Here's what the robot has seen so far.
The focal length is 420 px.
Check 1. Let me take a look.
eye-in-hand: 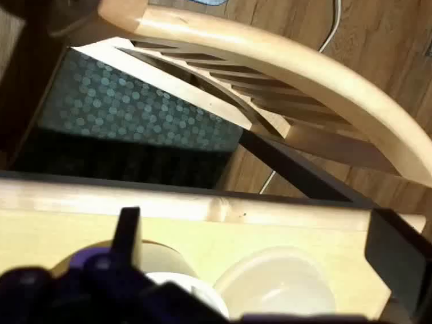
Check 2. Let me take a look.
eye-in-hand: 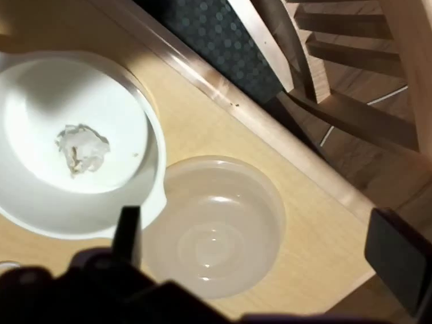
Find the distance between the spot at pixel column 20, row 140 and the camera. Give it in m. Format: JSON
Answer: {"answer_m": 0.474}
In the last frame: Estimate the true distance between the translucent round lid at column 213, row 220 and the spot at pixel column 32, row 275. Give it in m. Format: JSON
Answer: {"answer_m": 0.462}
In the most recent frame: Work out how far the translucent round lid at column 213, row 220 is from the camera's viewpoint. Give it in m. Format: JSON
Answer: {"answer_m": 0.559}
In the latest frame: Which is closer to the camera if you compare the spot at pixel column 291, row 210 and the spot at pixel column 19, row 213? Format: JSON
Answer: {"answer": "spot at pixel column 19, row 213"}
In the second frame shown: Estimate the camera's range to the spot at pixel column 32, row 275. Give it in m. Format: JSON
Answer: {"answer_m": 0.102}
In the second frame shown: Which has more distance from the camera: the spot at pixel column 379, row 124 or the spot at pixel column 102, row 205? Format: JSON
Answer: {"answer": "spot at pixel column 379, row 124"}
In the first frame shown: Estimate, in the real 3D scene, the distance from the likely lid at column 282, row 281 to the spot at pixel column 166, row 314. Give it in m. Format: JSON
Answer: {"answer_m": 0.537}
